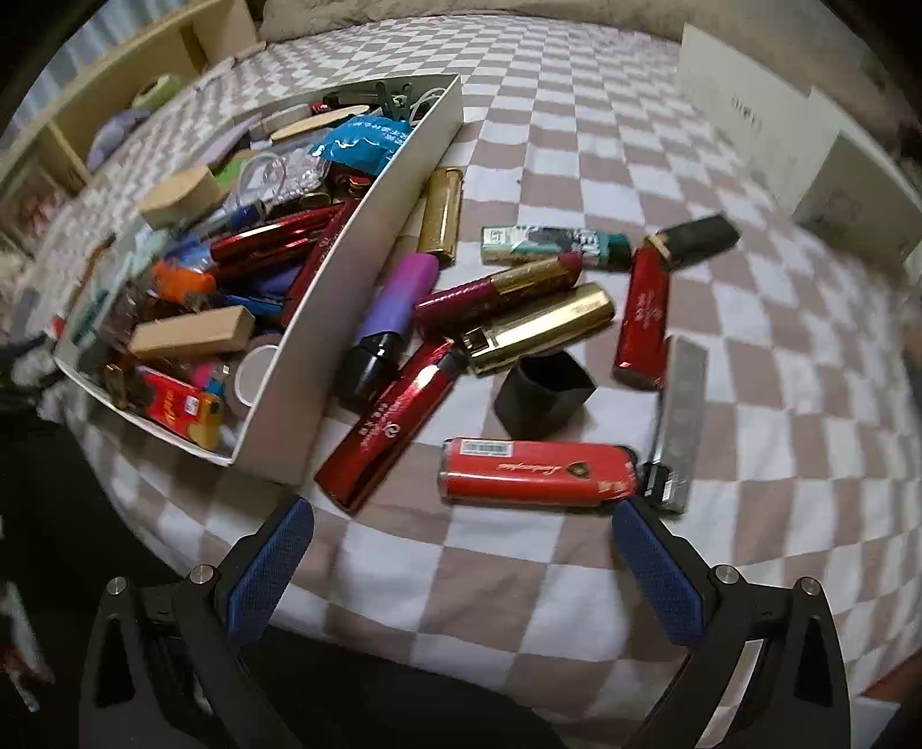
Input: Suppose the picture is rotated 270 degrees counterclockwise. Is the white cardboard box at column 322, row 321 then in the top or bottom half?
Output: Top.
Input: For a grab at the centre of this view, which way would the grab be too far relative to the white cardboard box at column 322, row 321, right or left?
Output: Right.
